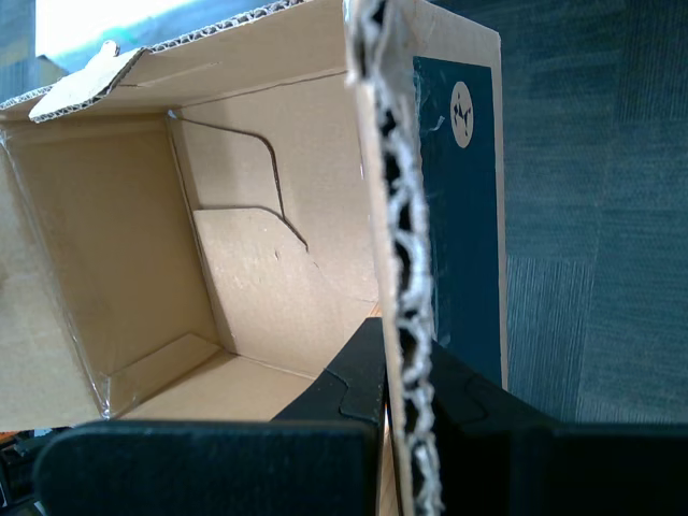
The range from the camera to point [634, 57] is eight inches.
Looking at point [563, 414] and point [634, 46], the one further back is point [563, 414].
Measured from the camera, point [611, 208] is nine inches away.
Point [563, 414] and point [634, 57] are eight inches apart.
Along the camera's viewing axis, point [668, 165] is eight inches out.
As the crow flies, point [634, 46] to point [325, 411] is ten inches.
